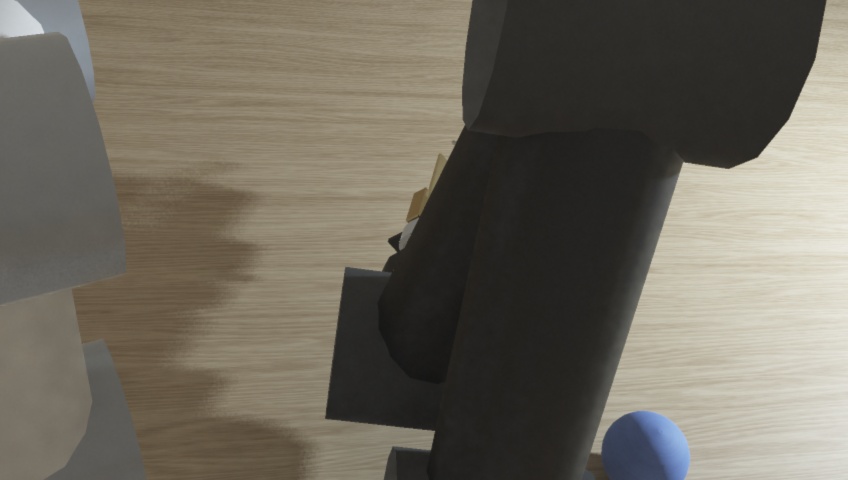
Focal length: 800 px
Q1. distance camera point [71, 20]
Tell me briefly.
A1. The estimated depth of point [71, 20] from the camera is 42.2 cm.

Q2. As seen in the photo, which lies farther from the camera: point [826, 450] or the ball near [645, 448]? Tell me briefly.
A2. Comparing the ball near [645, 448] and point [826, 450], the more distant object is point [826, 450].

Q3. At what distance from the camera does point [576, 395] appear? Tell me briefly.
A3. Point [576, 395] appears at a camera distance of 37.7 cm.

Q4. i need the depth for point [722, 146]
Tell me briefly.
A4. The range from the camera to point [722, 146] is 32.4 cm.

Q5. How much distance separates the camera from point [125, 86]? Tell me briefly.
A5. The depth of point [125, 86] is 90.2 cm.

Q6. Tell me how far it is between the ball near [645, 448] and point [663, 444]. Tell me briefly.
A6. Between the ball near [645, 448] and point [663, 444], the distance is 1.4 cm.

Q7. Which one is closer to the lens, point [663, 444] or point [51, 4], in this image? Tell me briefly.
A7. In the comparison between point [663, 444] and point [51, 4], the closer to the camera is point [51, 4].

